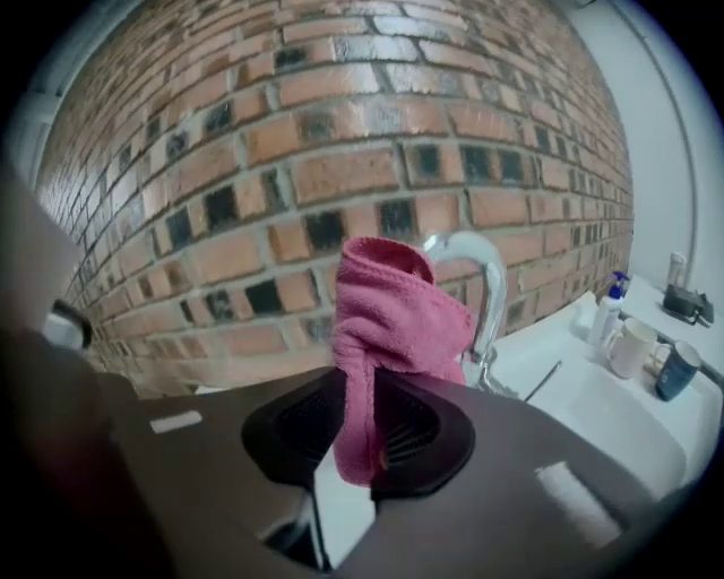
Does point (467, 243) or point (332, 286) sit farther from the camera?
Point (332, 286)
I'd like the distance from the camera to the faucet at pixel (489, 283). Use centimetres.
13.1 cm
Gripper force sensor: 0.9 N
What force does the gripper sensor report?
0.9 N
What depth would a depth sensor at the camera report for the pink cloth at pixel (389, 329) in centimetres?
8.6 cm
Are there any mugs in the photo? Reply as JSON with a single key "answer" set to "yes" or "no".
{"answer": "yes"}
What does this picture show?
A wrist or hand-held gripper camera view of a pink cloth held near a sink, with a brick wall behind.
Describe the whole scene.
A gripper holds a folded pink cloth in front of a brick wall, with a curved chrome faucet just behind it. To the right is a white sink area with a pale mug, a dark blue mug and a bottle with a blue pump top. The wide-angle lens curves the scene and leaves the corners dark.
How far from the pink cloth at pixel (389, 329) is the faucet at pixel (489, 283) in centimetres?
11.0 cm
